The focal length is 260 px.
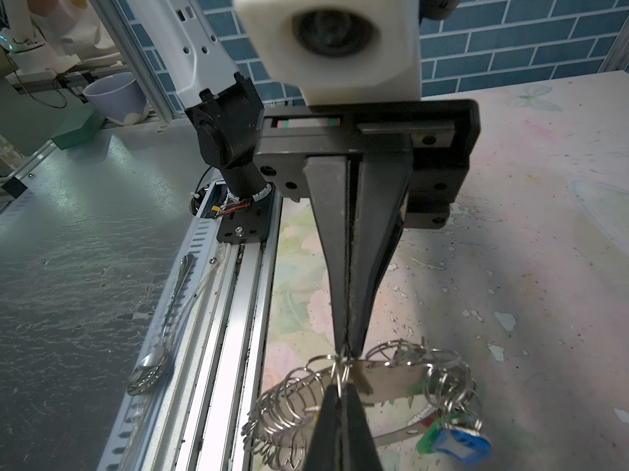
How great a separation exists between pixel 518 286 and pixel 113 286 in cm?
49.1

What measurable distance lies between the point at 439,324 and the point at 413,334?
1.15 inches

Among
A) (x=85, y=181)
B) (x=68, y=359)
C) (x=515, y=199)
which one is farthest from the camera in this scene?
(x=85, y=181)

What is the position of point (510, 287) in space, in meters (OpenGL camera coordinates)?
(0.215, -0.053, -0.270)

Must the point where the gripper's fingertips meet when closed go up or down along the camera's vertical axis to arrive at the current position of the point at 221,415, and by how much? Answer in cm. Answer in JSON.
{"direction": "down", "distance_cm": 10.3}

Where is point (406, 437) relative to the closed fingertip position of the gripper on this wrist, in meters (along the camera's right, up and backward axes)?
(0.068, -0.101, -0.115)

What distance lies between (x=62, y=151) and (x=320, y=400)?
2.599ft

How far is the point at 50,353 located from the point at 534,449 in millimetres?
486

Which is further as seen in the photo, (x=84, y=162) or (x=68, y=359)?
(x=84, y=162)

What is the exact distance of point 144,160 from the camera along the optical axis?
56.5 cm

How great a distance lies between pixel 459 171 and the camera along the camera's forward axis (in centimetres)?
10.9

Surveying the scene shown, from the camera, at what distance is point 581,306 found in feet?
0.801

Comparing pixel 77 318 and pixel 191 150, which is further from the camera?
pixel 191 150

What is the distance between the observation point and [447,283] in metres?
0.287

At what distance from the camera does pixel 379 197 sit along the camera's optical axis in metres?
0.102

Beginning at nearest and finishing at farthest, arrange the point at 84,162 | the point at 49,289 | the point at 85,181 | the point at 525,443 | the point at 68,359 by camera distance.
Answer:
the point at 525,443 < the point at 68,359 < the point at 49,289 < the point at 85,181 < the point at 84,162

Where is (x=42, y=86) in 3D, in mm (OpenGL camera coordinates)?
(-846, 436, -939)

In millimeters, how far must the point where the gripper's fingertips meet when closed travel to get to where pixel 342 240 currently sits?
53

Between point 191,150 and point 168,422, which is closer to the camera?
point 168,422

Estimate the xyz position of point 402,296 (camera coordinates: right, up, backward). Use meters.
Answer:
(0.100, -0.064, -0.287)

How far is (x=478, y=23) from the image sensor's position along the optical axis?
20.58 inches

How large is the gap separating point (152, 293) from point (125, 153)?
0.383 metres

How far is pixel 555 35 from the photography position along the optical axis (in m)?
0.527

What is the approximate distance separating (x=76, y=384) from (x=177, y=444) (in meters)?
0.137

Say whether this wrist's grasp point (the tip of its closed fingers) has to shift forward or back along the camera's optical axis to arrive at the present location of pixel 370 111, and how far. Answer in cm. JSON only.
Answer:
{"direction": "forward", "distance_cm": 2.3}

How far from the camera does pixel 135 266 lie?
1.261 ft

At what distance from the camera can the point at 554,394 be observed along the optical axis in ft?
0.672
